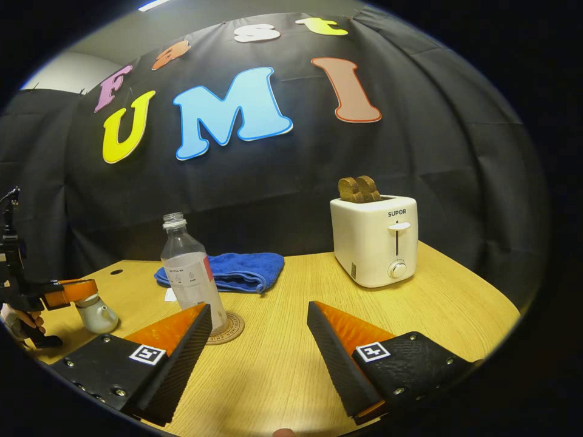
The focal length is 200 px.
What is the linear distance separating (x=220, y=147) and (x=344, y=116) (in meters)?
0.346

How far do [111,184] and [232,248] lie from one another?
1.819 ft

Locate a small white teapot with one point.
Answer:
(98, 315)

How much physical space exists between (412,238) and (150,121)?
31.33 inches

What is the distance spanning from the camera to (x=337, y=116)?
0.436 metres

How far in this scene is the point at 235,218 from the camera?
1.639 ft

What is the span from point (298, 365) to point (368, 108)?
624mm

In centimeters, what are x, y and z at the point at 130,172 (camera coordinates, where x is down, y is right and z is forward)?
(-18.8, -53.6, 47.3)

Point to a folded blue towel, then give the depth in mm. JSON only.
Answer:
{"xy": [238, 270], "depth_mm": 363}

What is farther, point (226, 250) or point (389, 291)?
point (226, 250)

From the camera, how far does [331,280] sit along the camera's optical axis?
1.172 feet

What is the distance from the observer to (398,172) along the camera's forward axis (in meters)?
0.458

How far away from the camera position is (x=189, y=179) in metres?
0.477

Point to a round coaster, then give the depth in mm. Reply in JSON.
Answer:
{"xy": [232, 328], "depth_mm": 221}

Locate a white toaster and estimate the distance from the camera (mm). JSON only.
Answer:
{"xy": [374, 240], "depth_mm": 270}

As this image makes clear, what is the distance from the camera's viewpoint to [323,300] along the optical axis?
28.5 cm

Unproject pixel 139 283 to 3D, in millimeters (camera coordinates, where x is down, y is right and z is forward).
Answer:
(203, -405, 377)

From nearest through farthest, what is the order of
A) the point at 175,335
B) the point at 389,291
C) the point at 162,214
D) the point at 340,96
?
the point at 175,335 < the point at 389,291 < the point at 340,96 < the point at 162,214

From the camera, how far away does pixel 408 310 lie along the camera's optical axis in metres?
0.210

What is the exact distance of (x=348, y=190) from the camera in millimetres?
360
